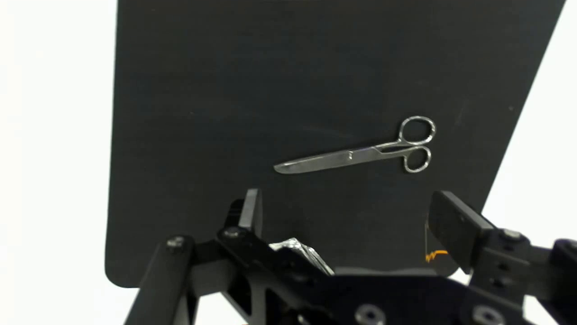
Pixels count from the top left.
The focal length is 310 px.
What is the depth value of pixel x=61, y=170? Pixel x=61, y=170 sits about 8.0 in away.
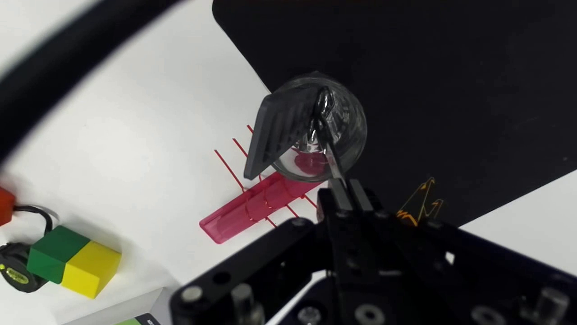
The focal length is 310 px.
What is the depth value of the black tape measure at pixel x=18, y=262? The black tape measure at pixel x=18, y=262 sits about 17.6 in away.
